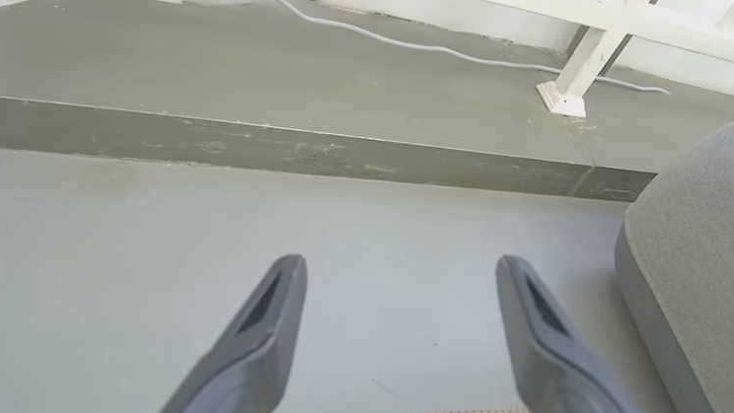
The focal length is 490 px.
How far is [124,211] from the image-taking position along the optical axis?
0.549 metres

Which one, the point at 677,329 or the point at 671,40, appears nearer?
the point at 677,329

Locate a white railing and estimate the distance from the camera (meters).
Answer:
(640,15), 0.695 meters

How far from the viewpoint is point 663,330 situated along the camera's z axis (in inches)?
20.45

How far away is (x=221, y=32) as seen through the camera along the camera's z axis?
69.8 cm

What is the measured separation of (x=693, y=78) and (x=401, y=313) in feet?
3.003

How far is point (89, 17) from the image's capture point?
645 mm

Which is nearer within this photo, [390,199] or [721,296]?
[721,296]

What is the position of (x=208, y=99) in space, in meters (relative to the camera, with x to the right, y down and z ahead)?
(-0.190, -0.129, 0.597)

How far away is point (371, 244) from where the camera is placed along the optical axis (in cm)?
60.7

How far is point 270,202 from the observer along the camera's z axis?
610mm

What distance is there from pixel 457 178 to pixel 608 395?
647 millimetres

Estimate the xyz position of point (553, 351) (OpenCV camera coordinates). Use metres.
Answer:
(0.030, 0.023, 0.075)

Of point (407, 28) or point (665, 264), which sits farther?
point (407, 28)

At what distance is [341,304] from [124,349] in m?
0.222

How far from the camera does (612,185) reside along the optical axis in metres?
0.771

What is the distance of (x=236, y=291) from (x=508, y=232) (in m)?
0.388

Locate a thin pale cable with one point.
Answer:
[343, 26]

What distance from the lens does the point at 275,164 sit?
0.634 metres
